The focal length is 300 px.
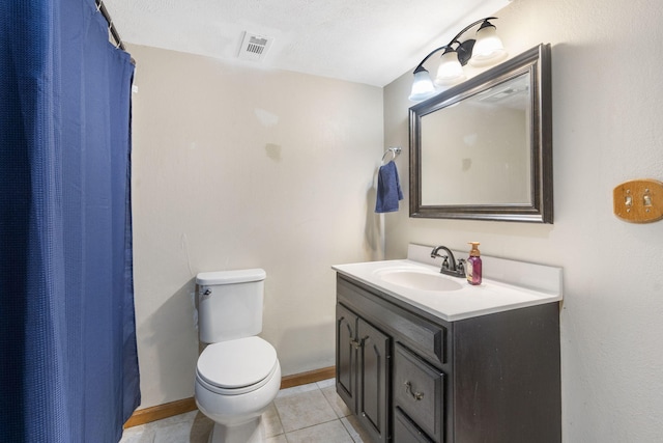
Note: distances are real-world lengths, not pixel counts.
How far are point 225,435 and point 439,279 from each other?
130cm

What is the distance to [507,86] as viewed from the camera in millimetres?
1350

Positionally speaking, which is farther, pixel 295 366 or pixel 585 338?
pixel 295 366

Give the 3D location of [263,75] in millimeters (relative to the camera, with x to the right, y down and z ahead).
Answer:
(-443, -954, 1976)

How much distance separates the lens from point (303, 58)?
189cm

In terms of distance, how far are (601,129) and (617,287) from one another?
540 mm

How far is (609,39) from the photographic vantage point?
1.02 metres

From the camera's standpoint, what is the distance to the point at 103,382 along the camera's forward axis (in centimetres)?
109

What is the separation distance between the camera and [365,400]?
4.92 ft

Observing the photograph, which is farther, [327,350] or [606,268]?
[327,350]

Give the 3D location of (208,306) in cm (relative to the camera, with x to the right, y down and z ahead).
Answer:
(-70, 48, 172)

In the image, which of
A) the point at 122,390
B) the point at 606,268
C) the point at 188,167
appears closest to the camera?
the point at 606,268

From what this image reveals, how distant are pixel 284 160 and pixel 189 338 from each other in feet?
4.16

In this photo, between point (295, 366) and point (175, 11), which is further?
point (295, 366)

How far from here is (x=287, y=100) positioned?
2.04 m

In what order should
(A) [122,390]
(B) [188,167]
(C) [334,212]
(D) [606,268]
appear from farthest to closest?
(C) [334,212] > (B) [188,167] > (A) [122,390] > (D) [606,268]

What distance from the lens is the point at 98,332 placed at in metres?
1.07

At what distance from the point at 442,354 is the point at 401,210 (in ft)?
4.08

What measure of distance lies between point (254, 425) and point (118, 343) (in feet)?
2.49

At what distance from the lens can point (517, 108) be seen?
4.27ft

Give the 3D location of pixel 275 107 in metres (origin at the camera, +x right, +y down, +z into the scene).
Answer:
(-0.38, -0.76, 2.01)

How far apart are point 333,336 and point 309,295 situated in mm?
371

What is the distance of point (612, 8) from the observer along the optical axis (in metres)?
1.01
